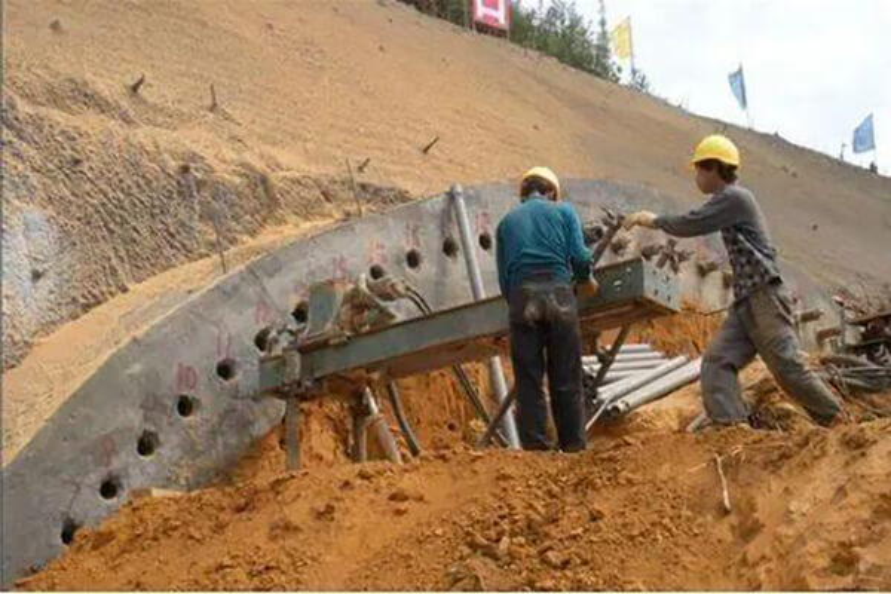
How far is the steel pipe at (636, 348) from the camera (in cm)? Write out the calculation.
Endpoints: (619, 352), (657, 351)
Physical size ≈ 33.3 cm
Apparent size = √((657 − 619)² + (352 − 351)²) = 38 px
Focal length ≈ 1430 px
Distance = focal length × physical size ÷ apparent size = 1430 × 33.3 ÷ 38 = 1253.1 cm
